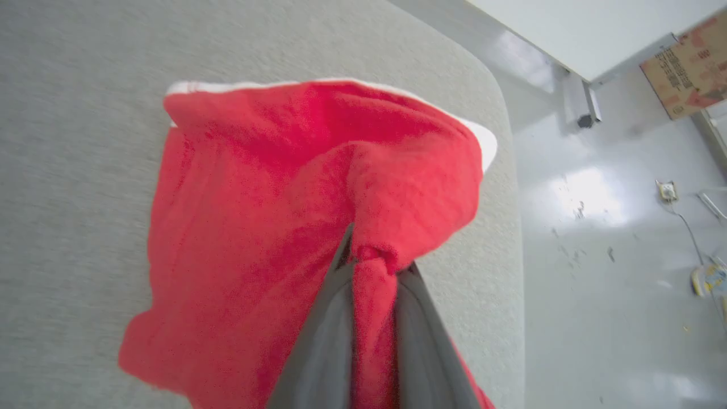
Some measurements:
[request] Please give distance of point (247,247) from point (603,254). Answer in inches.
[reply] approximately 51.7in
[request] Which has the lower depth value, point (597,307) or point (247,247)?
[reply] point (247,247)
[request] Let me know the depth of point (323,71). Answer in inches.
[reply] approximately 9.1in
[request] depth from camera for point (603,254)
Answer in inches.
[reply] approximately 40.4in
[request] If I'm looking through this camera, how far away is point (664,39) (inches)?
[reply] approximately 35.5in
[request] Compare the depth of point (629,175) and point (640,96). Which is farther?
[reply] point (640,96)
